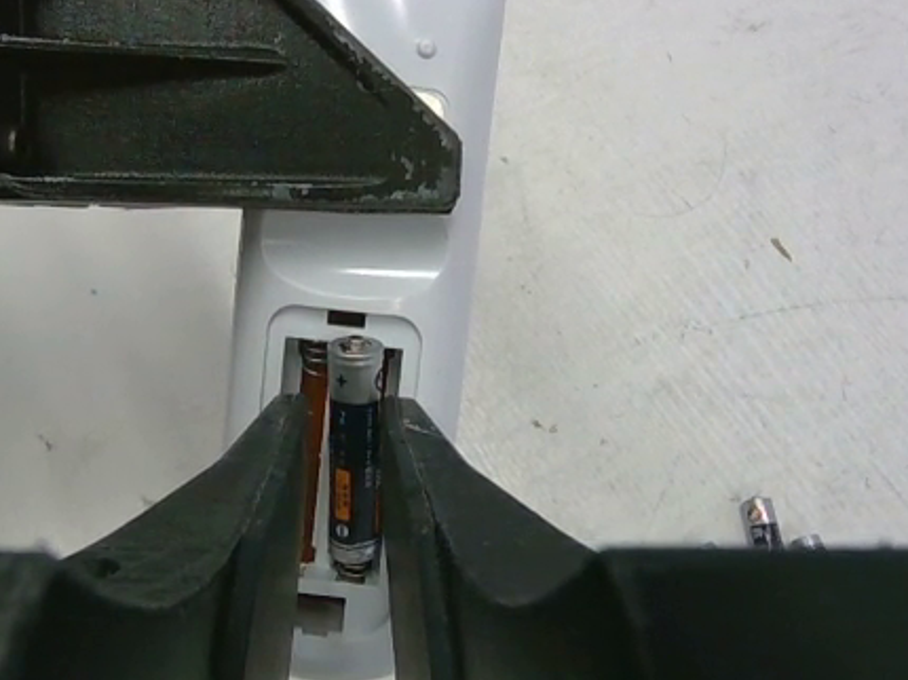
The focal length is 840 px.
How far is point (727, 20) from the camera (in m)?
0.41
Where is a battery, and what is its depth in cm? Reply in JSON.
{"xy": [355, 357], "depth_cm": 14.6}
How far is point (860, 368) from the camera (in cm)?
32.4
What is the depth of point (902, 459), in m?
0.31
